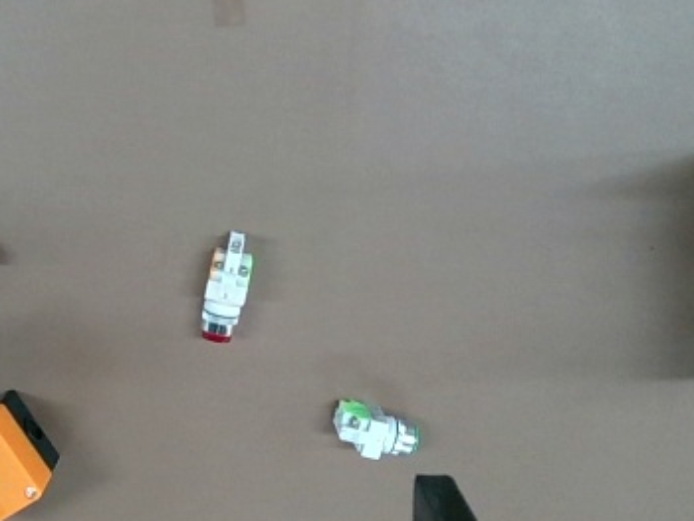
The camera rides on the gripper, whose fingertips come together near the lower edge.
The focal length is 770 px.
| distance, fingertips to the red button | 41 cm |
